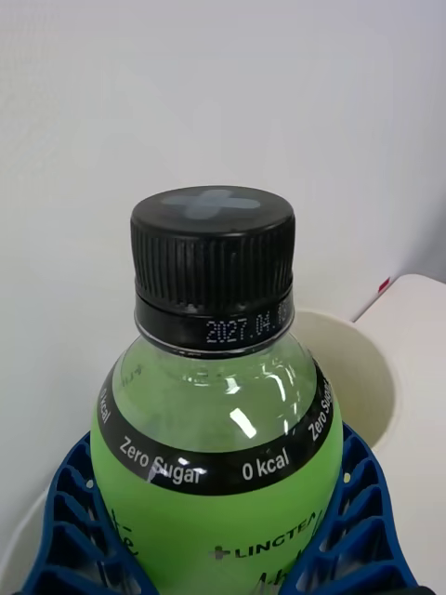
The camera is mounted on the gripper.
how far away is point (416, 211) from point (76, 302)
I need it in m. 0.618
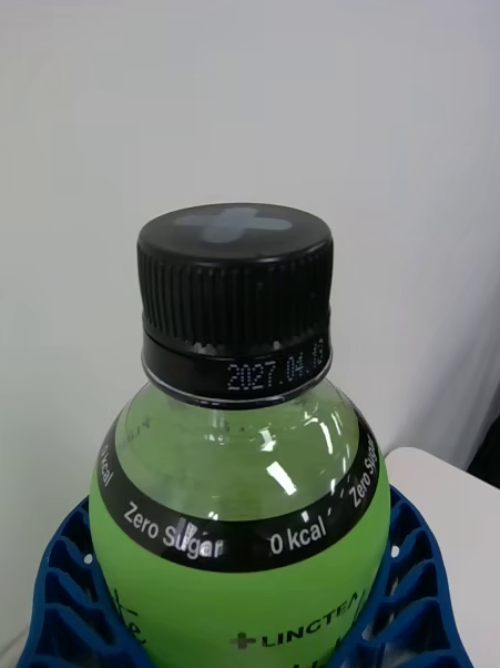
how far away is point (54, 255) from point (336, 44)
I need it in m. 0.183
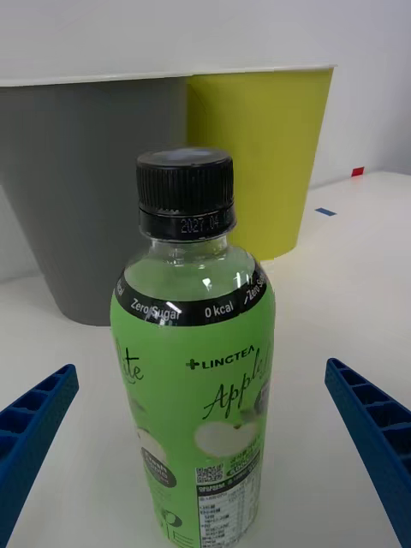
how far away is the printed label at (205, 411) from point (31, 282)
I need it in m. 0.397
